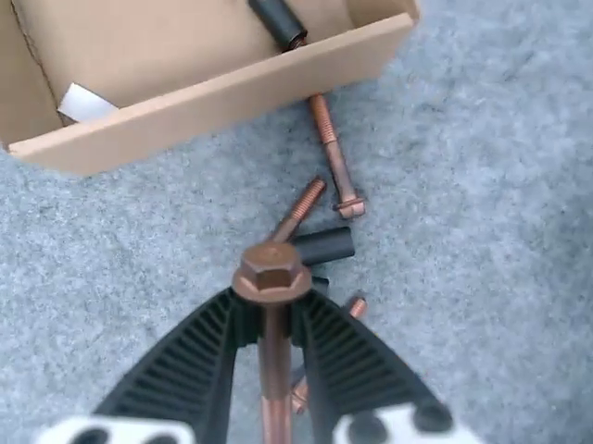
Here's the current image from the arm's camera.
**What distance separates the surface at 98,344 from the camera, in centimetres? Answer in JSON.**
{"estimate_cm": 24.5}

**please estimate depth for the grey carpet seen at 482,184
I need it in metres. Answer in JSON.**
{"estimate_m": 0.259}

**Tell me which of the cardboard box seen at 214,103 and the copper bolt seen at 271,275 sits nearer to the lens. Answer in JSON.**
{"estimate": "copper bolt"}

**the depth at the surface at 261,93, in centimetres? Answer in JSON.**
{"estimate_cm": 21.0}

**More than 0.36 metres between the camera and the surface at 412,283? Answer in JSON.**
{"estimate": false}

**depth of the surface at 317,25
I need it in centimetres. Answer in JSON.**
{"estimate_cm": 25.4}

